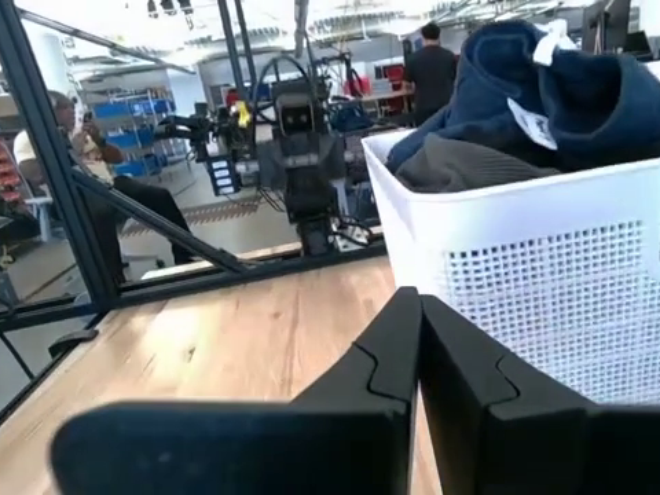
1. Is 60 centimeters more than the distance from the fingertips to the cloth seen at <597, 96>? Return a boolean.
true
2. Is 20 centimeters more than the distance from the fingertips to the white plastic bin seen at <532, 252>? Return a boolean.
true
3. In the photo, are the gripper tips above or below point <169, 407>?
above
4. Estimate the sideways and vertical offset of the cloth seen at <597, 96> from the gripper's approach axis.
right by 12.7 centimeters, up by 4.7 centimeters
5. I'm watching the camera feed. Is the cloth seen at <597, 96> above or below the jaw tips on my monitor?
above
